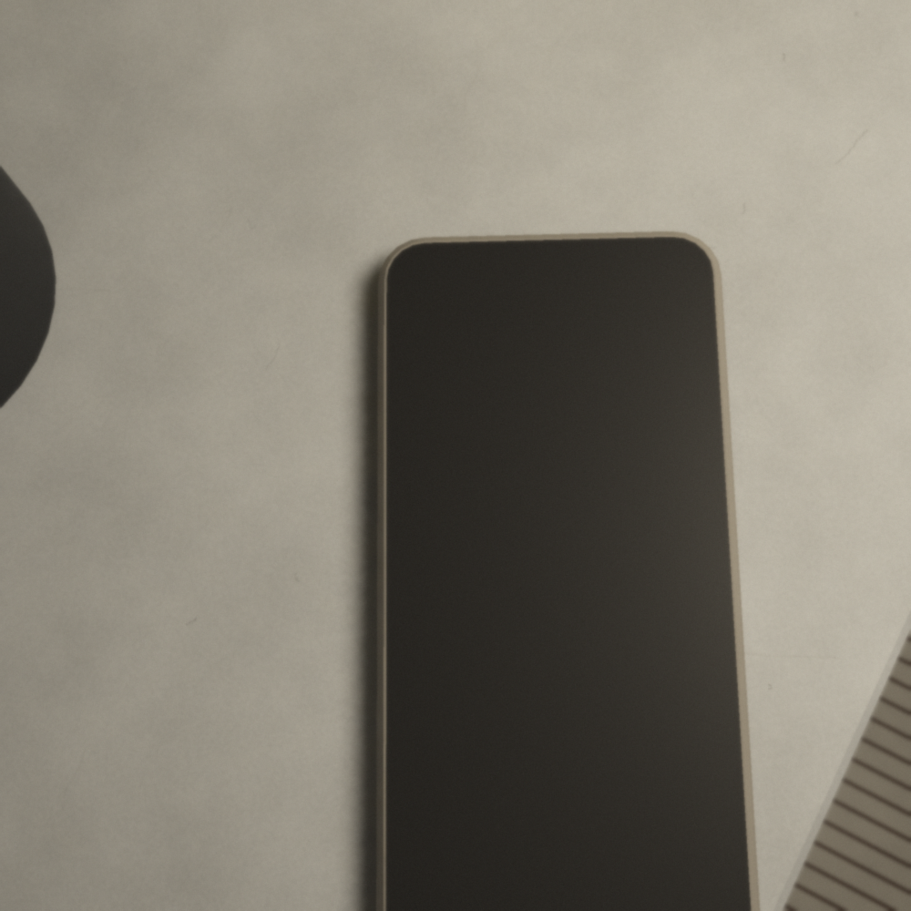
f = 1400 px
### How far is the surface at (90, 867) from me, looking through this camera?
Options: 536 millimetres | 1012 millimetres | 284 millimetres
284 millimetres

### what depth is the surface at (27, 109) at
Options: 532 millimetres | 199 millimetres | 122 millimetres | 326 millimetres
326 millimetres

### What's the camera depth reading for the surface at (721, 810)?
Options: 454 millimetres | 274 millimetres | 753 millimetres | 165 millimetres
274 millimetres

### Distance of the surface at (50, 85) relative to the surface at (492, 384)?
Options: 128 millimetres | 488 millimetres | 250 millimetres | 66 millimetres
128 millimetres

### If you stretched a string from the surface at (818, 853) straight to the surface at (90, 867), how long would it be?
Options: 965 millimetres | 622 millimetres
965 millimetres

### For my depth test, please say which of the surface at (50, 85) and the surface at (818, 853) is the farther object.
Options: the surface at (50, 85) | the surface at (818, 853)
the surface at (818, 853)

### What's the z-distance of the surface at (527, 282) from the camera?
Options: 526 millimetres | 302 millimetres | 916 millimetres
302 millimetres

